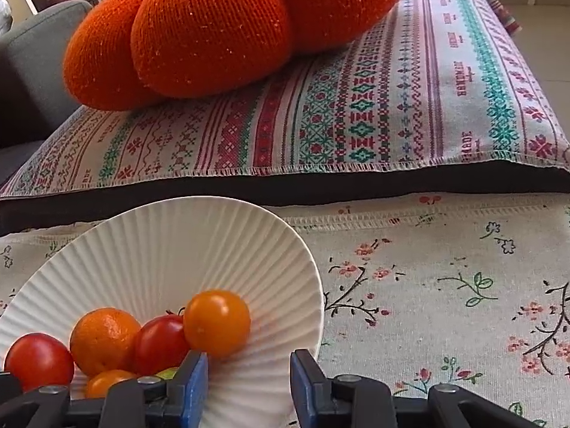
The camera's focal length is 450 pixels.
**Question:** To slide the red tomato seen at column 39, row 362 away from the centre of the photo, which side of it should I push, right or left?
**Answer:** right

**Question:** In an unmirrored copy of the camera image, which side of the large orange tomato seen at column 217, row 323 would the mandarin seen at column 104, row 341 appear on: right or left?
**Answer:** left

